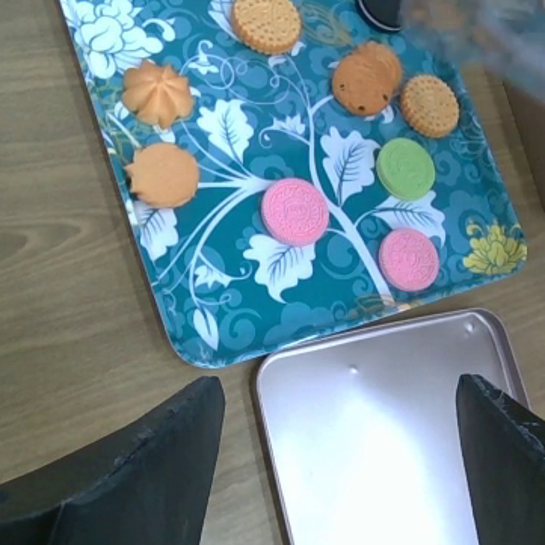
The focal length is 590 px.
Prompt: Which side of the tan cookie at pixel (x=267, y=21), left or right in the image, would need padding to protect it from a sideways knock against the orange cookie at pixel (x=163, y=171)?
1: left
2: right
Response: 1

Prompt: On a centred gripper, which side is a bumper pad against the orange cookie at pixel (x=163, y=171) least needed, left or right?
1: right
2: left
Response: 1

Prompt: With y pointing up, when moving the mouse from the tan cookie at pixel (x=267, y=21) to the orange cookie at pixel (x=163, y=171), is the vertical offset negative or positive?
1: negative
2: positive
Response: 1

